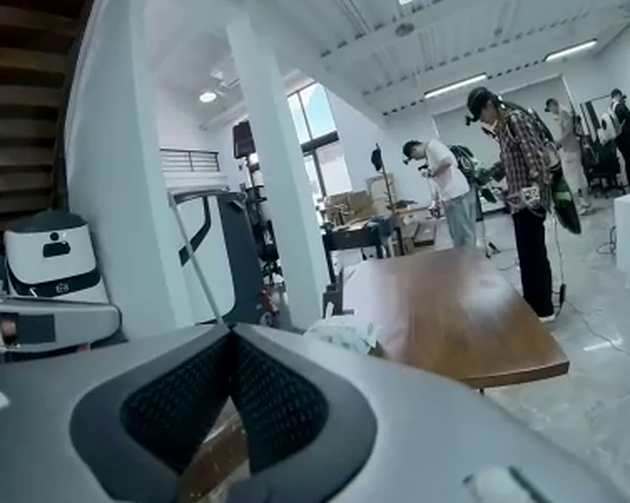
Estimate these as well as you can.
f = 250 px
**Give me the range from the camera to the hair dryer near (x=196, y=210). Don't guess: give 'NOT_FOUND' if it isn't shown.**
NOT_FOUND

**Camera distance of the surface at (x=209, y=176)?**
About 6.79 m.

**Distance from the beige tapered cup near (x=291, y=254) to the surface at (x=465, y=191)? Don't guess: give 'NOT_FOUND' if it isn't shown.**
NOT_FOUND

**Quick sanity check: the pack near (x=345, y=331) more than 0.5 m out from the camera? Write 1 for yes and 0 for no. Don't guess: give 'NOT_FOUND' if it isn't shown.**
1

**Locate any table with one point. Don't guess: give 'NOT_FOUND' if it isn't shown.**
(x=455, y=315)

